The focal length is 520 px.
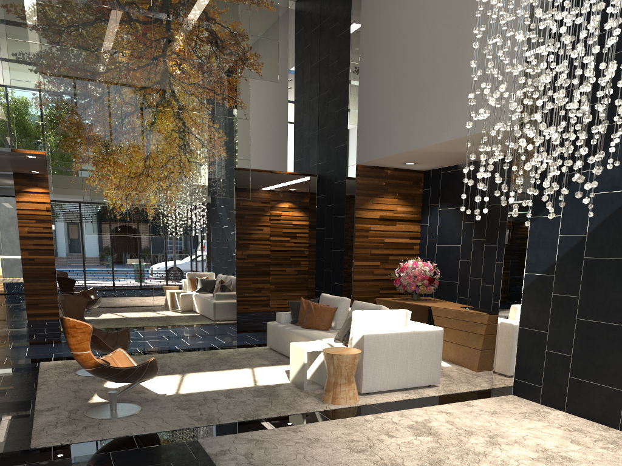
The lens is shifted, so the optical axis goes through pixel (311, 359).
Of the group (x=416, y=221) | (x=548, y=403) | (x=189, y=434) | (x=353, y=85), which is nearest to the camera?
(x=189, y=434)

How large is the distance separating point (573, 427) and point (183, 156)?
610cm

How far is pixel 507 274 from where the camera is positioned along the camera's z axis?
5584 millimetres

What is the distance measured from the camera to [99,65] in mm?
6789

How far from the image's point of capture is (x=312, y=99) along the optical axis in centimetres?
905

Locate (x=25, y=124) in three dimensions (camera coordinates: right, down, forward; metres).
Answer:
(-3.58, -2.95, 6.57)

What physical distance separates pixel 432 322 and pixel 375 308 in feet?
8.96

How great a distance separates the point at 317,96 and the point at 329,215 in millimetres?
2085

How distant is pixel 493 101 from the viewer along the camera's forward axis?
357cm

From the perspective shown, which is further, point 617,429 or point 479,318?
point 479,318

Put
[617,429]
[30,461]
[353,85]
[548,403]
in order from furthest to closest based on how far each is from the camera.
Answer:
[353,85]
[548,403]
[617,429]
[30,461]

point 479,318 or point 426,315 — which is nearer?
point 479,318

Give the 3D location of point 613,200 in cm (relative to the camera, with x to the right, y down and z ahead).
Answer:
(258, -135, 448)

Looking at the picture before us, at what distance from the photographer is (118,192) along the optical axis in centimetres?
718

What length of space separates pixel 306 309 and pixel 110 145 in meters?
3.42

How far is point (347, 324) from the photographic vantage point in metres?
6.09

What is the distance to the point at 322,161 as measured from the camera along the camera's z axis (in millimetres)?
9148

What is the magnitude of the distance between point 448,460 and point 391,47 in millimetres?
5951

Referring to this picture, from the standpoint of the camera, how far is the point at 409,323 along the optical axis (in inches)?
230

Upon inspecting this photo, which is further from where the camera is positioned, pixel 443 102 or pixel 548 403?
pixel 443 102

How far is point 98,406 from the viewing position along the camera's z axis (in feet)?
16.2

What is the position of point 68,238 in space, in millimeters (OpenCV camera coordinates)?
(-3626, -1798, 7846)

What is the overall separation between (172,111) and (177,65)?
0.60 meters
